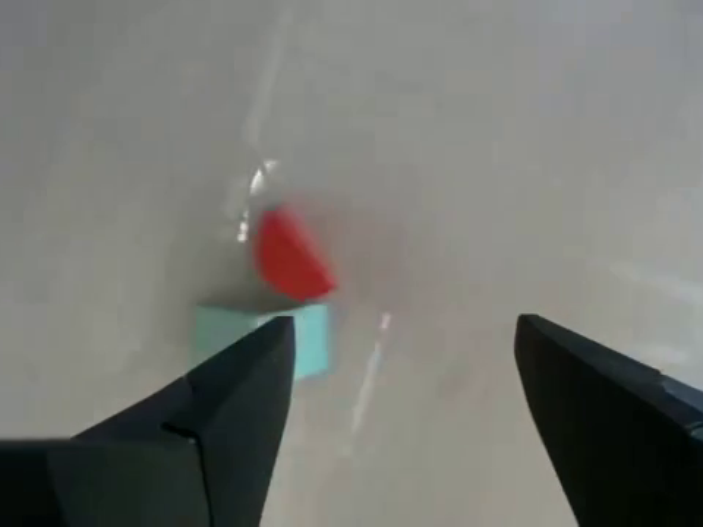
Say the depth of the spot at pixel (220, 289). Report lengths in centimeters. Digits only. 20.4
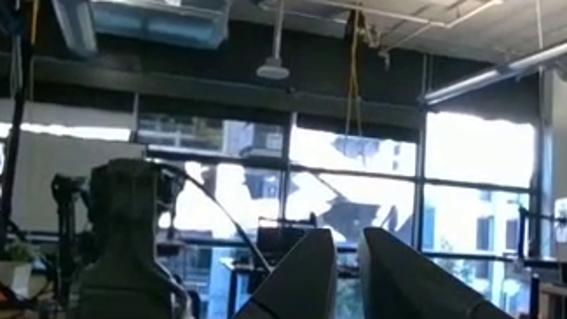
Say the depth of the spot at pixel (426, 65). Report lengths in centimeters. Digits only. 529.1
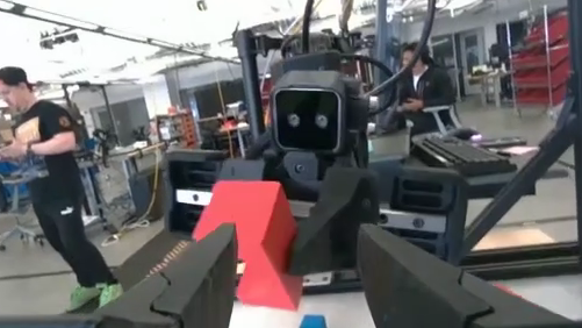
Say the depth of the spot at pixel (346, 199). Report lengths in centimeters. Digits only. 20.0
